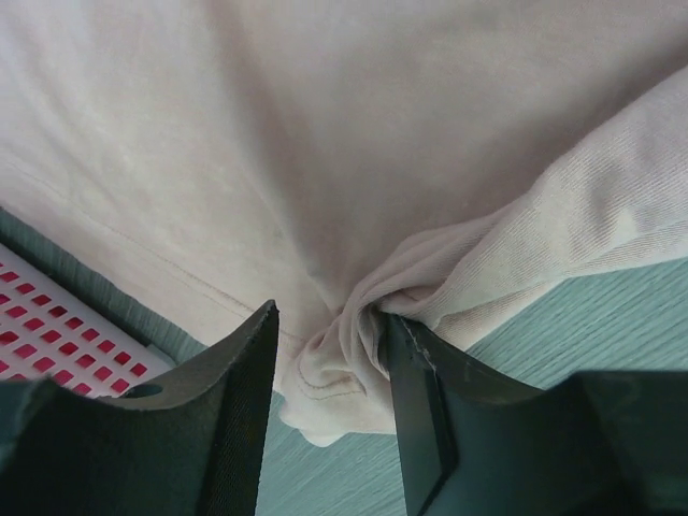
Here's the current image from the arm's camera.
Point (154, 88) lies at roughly 154 millimetres from the camera.
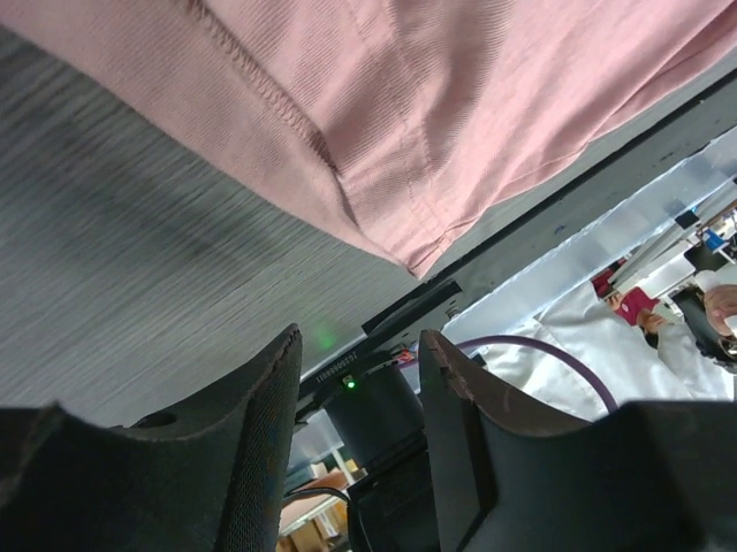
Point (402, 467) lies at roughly 282 millimetres from the camera.
